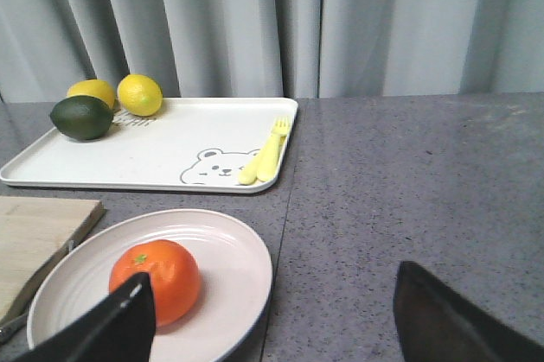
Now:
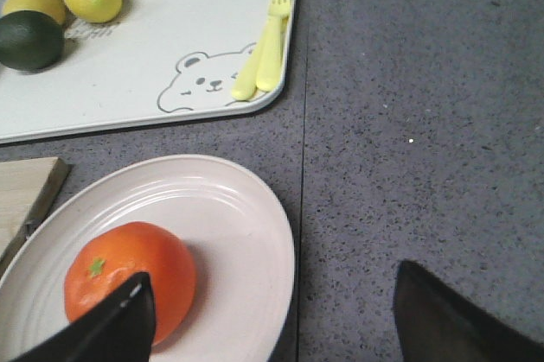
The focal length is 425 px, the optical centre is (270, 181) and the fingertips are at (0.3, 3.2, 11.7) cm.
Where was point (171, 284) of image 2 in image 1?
[185, 284]
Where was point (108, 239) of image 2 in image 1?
[149, 245]
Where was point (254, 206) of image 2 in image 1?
[246, 250]
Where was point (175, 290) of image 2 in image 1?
[185, 290]
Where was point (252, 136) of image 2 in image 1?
[249, 209]
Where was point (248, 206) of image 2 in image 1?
[241, 251]
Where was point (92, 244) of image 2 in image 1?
[137, 247]
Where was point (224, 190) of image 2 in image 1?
[224, 238]
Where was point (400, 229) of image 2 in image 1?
[345, 279]
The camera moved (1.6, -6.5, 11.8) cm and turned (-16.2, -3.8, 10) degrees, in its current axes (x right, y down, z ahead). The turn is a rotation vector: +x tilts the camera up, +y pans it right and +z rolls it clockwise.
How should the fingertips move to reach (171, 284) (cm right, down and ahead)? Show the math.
Same point in image 1: (185, 284)
Lens distortion: small
Corrected for the turn = (185, 284) rotated by (16.2, 3.8, -10) degrees = (224, 172)
Shift in y = 172 - 284 = -112 px
Pixels from centre = 172 - 181 = -9 px
Depth = (focal length × move down - pixels from centre × move ahead) / shift = (425 × (-6.5) - (-9) × 11.8) / (-112) = (-2762.5 - (-106.2)) / (-112) = -2656.3 / (-112) = 23.7 cm
Right of the camera = (x - centre x) × depth / focal length = (171 - 270) × 23.7 / 425 = -5.5 cm
Down from the camera = (y - centre y) × depth / focal length = (284 - 181) × 23.7 / 425 = 5.7 cm
From the fingertips = (right, down, depth) - fingertips = (-5.5, 5.7, 23.7) - (0.3, 3.2, 11.7) = (-5.8, 2.5, 12.0) cm
Would the fingertips close on that exact spot? no
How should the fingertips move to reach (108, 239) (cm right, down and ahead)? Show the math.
Same point in image 1: (149, 245)
Lens distortion: small
Corrected for the turn = (149, 245) rotated by (16.2, 3.8, -10) degrees = (182, 142)
Shift in y = 142 - 239 = -97 px
Pixels from centre = 142 - 181 = -39 px
Depth = (focal length × move down - pixels from centre × move ahead) / shift = (425 × (-6.5) - (-39) × 11.8) / (-97) = (-2762.5 - (-460.2)) / (-97) = -2302.3 / (-97) = 23.7 cm
Right of the camera = (x - centre x) × depth / focal length = (108 - 270) × 23.7 / 425 = -9.0 cm
Down from the camera = (y - centre y) × depth / focal length = (239 - 181) × 23.7 / 425 = 3.2 cm
From the fingertips = (right, down, depth) - fingertips = (-9.0, 3.2, 23.7) - (0.3, 3.2, 11.7) = (-9.3, 0.0, 12.0) cm
Would the fingertips close on that exact spot? no
